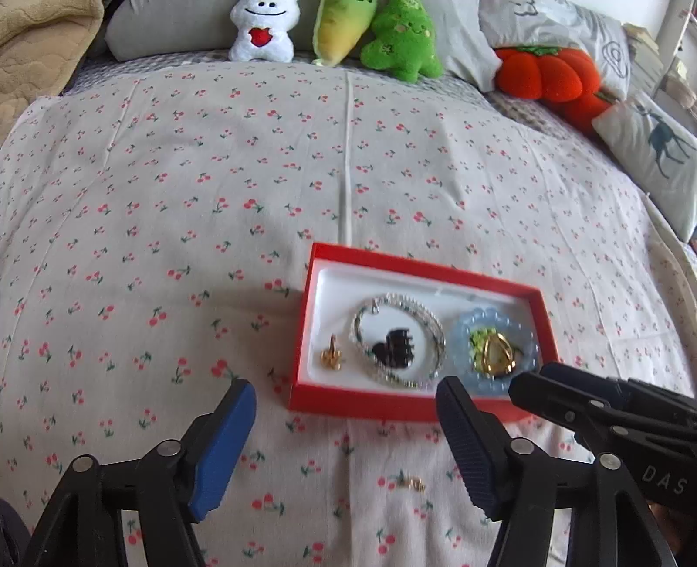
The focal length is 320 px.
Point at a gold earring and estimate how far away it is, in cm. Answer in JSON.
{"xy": [332, 356], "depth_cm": 18.1}
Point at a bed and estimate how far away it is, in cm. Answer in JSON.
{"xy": [217, 183], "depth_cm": 27.9}
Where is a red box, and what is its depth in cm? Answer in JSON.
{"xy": [304, 331], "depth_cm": 17.7}
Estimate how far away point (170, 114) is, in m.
0.310
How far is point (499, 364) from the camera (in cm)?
19.3
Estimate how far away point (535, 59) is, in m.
0.546
